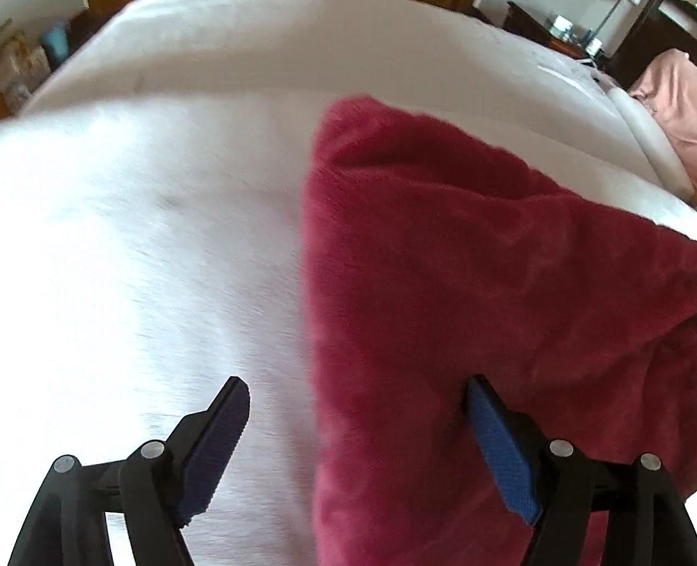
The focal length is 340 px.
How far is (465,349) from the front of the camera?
4.75 inches

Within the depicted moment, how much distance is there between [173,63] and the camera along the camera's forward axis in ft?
1.499

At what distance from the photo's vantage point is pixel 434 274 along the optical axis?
0.403 feet

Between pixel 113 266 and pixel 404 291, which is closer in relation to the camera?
pixel 404 291

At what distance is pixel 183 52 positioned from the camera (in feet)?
1.563

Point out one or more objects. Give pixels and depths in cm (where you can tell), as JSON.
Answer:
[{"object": "white bed", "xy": [112, 256], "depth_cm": 18.2}, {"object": "white pillow", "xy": [649, 145]}]

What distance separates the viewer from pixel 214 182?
20.6 centimetres

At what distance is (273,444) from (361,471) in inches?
3.29

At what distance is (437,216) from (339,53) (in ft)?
1.880

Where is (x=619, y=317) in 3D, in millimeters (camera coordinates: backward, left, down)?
(-134, -138, 17)

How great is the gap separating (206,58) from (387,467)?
64.7 cm

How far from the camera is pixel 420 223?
124 millimetres

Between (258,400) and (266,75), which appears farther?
(266,75)

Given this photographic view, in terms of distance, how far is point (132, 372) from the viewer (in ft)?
0.547

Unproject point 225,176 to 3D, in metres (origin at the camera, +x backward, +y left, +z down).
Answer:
(-0.209, 0.082, -0.070)

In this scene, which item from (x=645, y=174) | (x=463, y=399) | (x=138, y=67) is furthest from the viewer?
(x=645, y=174)

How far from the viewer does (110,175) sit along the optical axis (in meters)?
0.197

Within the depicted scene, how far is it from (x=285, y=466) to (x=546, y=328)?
0.492ft
